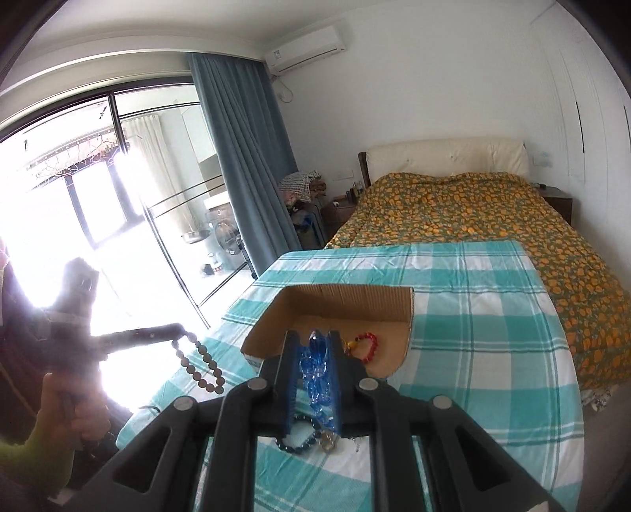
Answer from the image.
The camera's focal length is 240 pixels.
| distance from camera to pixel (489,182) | 60.2 in |
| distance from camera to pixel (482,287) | 18.0 in |
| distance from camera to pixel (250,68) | 71.7 in |
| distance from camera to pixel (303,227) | 94.1 in |
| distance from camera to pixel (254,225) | 76.3 in |
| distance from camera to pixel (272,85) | 84.1 in |
